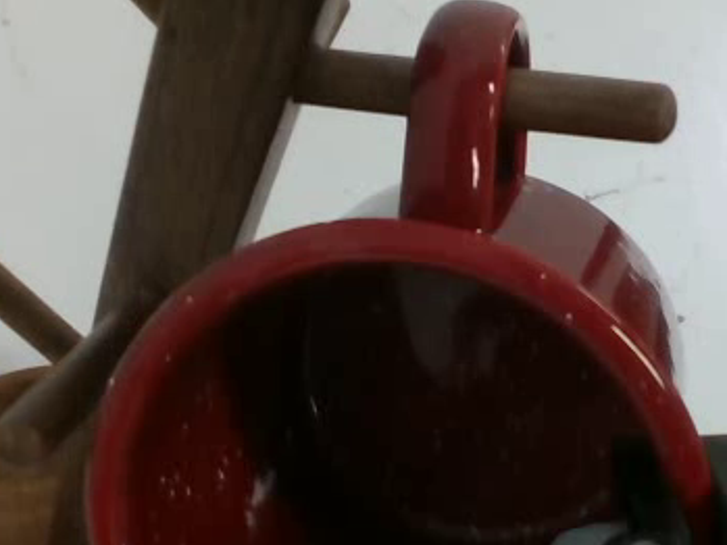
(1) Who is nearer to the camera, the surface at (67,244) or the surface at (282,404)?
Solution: The surface at (282,404) is nearer the lens.
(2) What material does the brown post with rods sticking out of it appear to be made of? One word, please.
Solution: Wood
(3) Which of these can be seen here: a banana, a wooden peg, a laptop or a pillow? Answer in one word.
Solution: Peg
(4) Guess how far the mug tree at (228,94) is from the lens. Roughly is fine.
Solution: The camera is 8 inches from the mug tree at (228,94).
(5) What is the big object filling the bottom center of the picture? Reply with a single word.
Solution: Mug
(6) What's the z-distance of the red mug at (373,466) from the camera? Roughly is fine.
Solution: It's 10 inches away.
